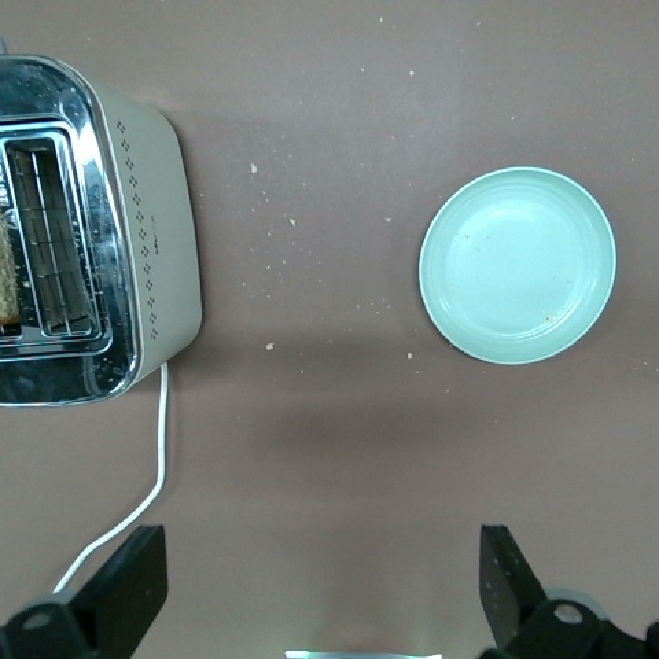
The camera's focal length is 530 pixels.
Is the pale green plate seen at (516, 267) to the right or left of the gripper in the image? Right.
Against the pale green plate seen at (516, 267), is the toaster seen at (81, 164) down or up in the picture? Up.
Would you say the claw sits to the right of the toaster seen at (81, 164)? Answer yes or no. Yes.
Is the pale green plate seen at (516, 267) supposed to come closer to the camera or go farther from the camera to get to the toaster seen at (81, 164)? Closer.
